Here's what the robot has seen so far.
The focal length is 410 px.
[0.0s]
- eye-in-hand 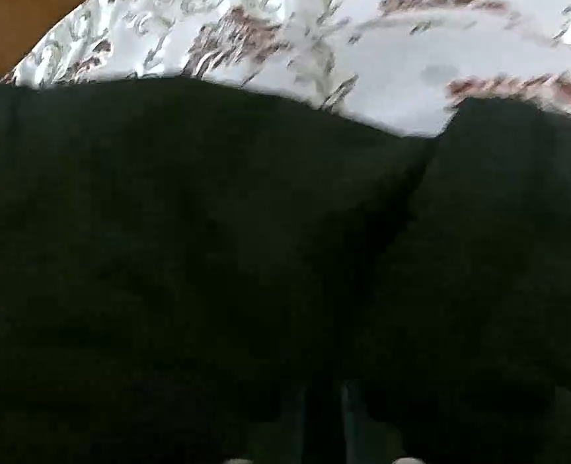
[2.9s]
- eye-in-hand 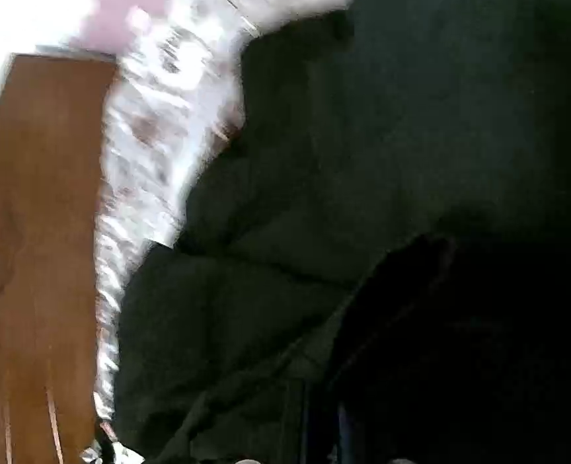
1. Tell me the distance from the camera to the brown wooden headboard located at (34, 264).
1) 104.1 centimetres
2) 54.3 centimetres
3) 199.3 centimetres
1)
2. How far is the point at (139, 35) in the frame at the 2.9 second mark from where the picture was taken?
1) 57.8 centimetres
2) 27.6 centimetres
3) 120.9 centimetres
3)
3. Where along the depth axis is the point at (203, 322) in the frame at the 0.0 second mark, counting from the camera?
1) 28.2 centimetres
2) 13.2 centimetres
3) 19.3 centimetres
2)
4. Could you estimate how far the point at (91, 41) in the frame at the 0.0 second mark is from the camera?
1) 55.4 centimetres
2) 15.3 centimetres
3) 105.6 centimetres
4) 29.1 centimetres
1)
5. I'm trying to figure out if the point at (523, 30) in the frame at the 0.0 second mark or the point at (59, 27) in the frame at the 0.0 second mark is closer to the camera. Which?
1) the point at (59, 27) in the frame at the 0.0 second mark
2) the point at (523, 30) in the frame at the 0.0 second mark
2)
